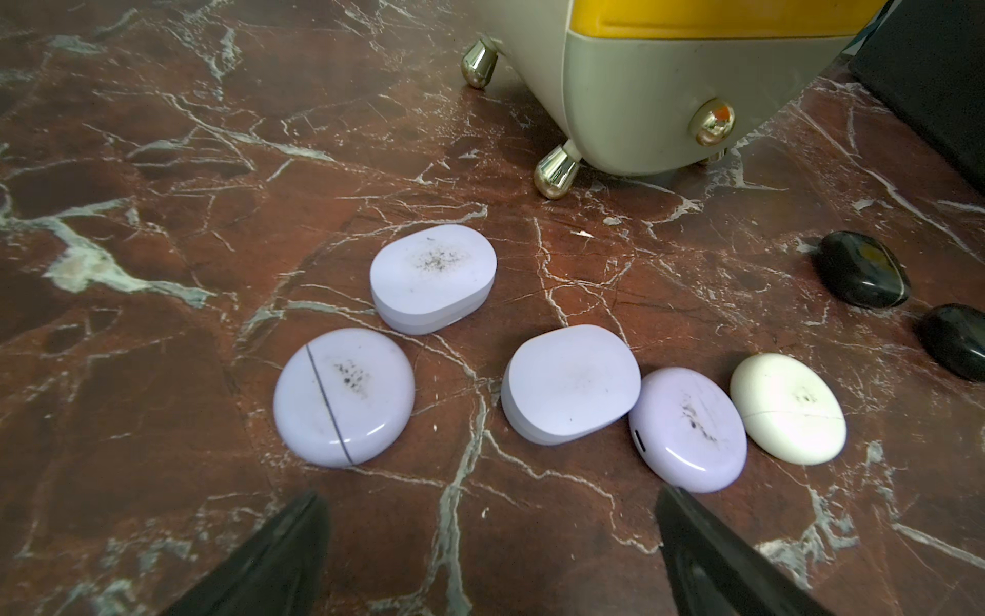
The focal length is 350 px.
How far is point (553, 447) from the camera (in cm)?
15.0
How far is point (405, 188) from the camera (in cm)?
21.2
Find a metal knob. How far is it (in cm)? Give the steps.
Location: (713, 122)
Opposite edges: (699, 108), (727, 137)
Apparent span = √((727 − 699)² + (137 − 108)²) = 40 px
True span ≈ 2.3 cm
Depth = focal length × true span ÷ apparent span = 350 × 2.3 ÷ 40 = 20.1 cm
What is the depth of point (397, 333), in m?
0.16
